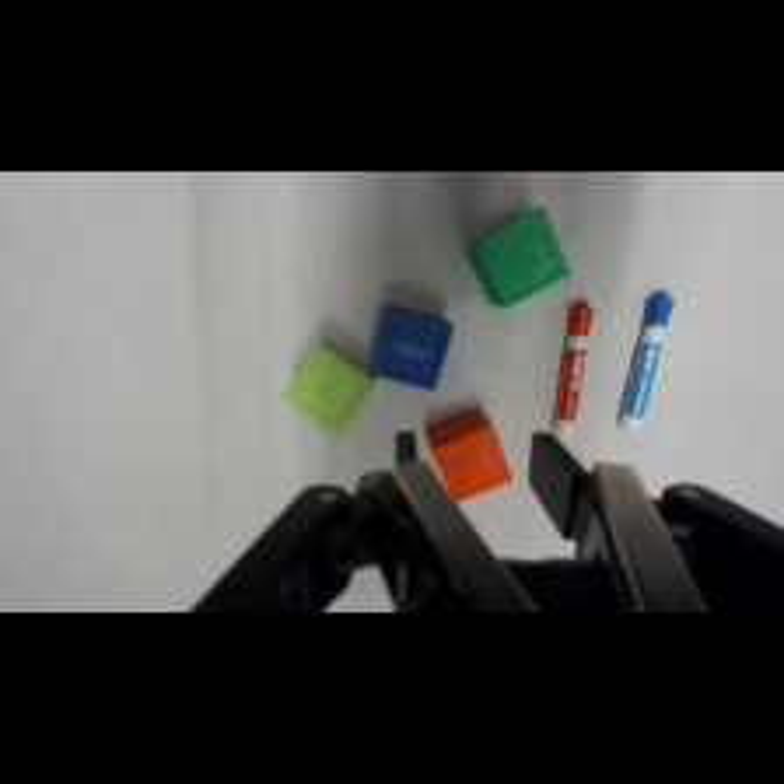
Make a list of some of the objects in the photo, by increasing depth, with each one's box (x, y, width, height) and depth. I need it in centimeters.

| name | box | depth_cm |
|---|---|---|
| green cube | [469, 210, 101, 98] | 32.5 |
| blue cube | [371, 304, 84, 88] | 34.1 |
| green cube | [284, 343, 90, 91] | 34.8 |
| orange cube | [427, 410, 87, 90] | 36.6 |
| blue marker | [620, 294, 56, 136] | 37.5 |
| red marker | [553, 301, 42, 137] | 37.8 |

